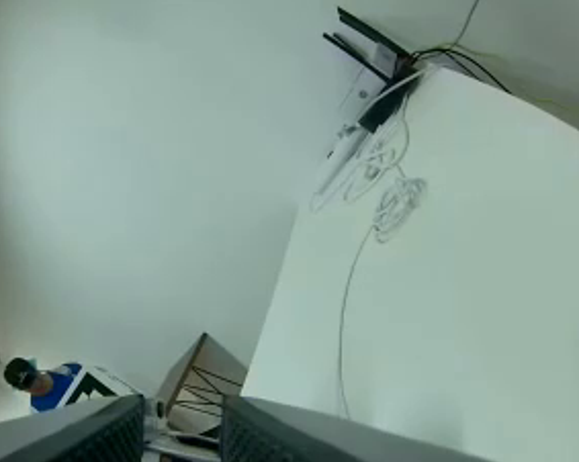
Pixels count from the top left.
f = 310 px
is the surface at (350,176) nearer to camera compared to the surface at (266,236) Yes
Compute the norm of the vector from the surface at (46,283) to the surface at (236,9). 77.0 inches
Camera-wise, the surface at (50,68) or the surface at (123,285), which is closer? The surface at (50,68)
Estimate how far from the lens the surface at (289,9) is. 31.6 inches
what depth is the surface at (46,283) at 63.1 inches
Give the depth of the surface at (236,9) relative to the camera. 31.9 inches
